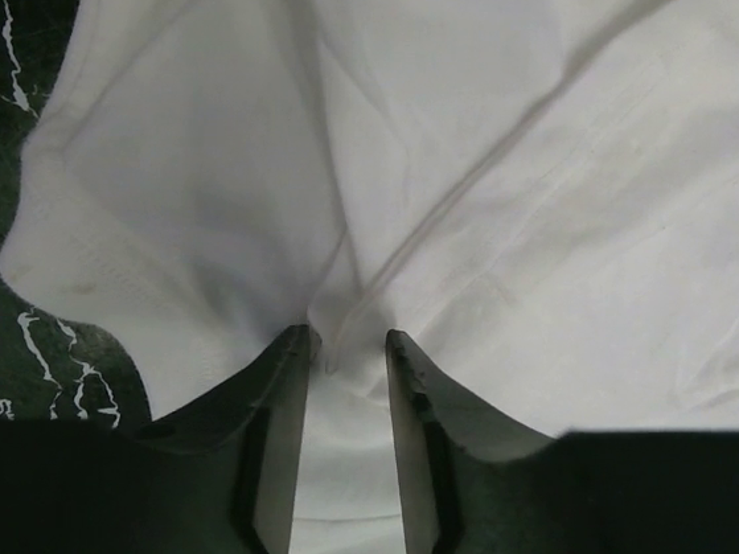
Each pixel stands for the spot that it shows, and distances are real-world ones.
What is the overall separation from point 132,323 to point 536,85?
0.409 ft

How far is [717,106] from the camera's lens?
15.9 cm

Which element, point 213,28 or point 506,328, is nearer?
point 213,28

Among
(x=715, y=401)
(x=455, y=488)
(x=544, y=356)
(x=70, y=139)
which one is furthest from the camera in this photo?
(x=715, y=401)

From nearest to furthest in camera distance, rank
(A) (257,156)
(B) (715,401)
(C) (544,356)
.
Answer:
(A) (257,156) < (C) (544,356) < (B) (715,401)

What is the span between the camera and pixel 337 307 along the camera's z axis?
0.151 meters

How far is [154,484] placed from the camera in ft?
0.147

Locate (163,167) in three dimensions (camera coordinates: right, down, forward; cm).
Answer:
(-5.0, -2.6, 12.2)

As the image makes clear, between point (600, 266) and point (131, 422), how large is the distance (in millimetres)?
158

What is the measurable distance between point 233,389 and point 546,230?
108 mm

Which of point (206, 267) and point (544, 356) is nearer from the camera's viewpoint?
point (206, 267)

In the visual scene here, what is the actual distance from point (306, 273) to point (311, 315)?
0.013 metres

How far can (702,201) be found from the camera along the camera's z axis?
0.170 metres

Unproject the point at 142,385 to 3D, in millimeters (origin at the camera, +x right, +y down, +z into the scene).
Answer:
(-68, 33, 152)

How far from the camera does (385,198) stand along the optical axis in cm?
14.1

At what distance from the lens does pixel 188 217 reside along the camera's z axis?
0.427 feet

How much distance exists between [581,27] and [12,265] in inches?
6.07

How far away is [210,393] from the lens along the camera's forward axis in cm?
9.5

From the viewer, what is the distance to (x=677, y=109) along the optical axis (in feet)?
0.511

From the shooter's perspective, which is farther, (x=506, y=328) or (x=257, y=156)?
(x=506, y=328)

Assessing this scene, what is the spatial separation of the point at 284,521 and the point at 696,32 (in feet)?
0.559

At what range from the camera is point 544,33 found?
0.139m

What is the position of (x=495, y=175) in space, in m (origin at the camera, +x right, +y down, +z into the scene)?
(0.036, -0.029, 0.147)
